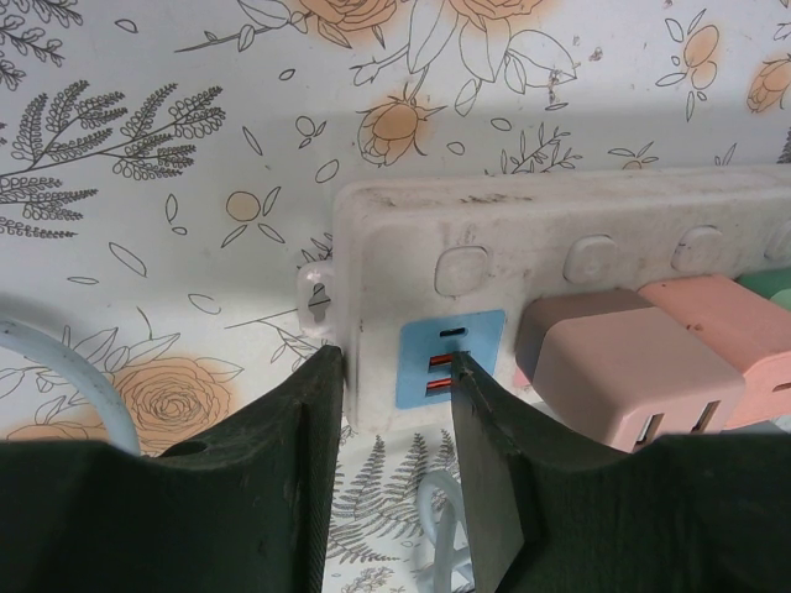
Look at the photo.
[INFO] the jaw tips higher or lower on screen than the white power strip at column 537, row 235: lower
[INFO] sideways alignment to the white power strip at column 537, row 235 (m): 0.039 to the right
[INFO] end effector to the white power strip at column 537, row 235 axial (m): 0.018
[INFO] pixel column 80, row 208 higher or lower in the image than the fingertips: higher
